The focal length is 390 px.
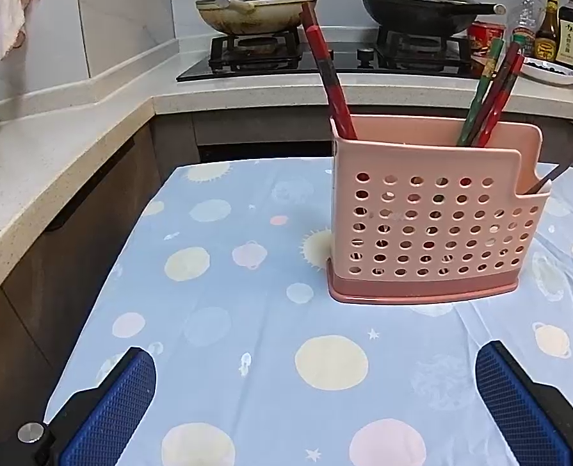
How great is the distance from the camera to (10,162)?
519mm

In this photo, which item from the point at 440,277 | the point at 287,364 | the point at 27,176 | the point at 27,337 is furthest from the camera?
the point at 27,176

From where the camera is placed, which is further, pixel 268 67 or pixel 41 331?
pixel 268 67

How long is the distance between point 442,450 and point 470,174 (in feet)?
0.627

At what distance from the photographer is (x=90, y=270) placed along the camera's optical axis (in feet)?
1.795

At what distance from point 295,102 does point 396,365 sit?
0.573 meters

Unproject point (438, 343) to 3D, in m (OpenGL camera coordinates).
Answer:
(0.120, -0.088, -0.287)

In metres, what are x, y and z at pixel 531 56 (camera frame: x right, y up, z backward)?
(0.768, 0.565, -0.983)

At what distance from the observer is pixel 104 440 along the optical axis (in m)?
0.072

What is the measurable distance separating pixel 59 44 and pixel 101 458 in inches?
34.41

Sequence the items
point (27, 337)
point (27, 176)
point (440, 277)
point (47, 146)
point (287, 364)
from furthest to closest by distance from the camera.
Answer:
1. point (47, 146)
2. point (27, 176)
3. point (27, 337)
4. point (440, 277)
5. point (287, 364)

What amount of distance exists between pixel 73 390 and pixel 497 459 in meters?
0.311

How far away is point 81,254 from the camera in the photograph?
520mm

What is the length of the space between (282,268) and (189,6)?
1.136m

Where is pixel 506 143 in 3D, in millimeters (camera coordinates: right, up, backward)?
(193, 79, -304)

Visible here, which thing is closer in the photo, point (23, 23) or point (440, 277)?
point (440, 277)

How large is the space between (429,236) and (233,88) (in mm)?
563

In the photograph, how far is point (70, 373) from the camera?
10.82 inches

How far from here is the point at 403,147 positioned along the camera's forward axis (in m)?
0.246

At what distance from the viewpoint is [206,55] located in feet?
3.645

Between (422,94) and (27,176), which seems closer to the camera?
(27,176)

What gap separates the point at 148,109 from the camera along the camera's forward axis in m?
0.721

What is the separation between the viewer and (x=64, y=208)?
0.469m
